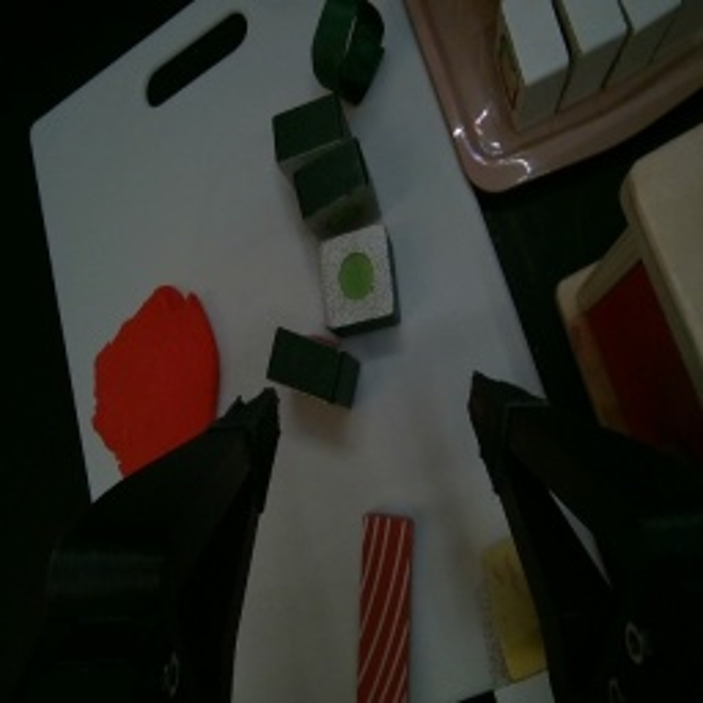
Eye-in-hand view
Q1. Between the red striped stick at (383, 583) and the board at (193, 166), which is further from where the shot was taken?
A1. the board

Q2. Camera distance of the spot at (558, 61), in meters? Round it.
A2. approx. 0.19 m

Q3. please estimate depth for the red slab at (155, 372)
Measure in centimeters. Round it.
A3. approx. 25 cm

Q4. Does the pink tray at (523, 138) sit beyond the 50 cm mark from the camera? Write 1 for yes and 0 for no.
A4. 0

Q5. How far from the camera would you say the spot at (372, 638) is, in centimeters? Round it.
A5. approx. 21 cm

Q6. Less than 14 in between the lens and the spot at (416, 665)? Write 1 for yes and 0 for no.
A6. 1

